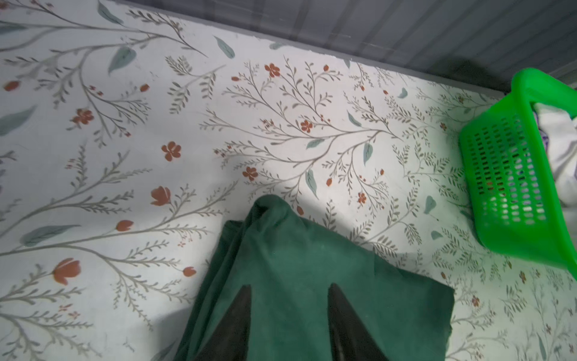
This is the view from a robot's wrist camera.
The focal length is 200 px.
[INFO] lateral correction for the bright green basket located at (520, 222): Right.
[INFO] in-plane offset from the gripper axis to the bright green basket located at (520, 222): 29.0 centimeters to the right and 6.8 centimeters down.
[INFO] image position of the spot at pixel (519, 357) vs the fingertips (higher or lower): Lower.
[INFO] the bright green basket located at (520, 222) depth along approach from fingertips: 13.7 centimeters.
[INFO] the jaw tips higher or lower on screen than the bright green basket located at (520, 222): Lower.
